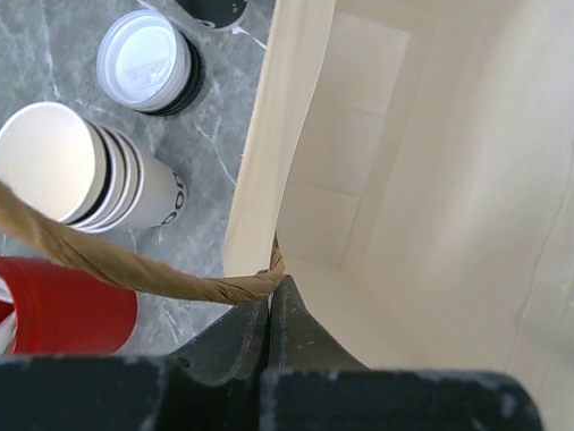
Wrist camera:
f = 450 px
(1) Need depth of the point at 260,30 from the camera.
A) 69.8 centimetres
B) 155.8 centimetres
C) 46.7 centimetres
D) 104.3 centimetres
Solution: C
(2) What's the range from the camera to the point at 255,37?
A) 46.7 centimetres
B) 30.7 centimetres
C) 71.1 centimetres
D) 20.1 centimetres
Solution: A
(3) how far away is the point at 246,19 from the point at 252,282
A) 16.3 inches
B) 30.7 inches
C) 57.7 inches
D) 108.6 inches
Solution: A
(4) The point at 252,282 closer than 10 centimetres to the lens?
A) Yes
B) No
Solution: B
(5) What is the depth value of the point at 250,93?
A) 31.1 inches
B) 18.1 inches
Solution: B
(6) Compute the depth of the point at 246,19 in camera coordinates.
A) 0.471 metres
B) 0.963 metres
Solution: A
